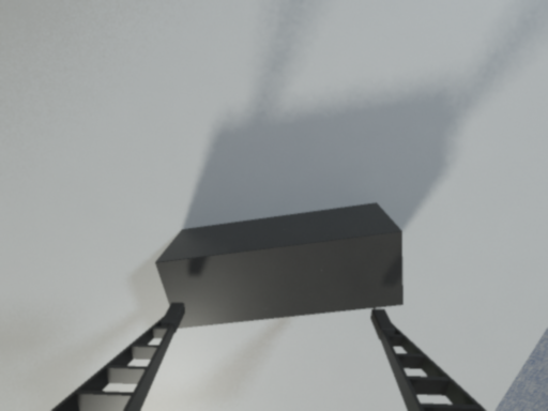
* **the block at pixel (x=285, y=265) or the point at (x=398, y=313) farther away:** The point at (x=398, y=313)
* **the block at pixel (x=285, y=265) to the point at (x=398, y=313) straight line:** 127 millimeters
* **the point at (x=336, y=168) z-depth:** 199 millimeters
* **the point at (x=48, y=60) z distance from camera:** 183 millimeters
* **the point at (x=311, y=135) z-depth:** 192 millimeters
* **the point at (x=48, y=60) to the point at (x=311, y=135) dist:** 173 millimeters
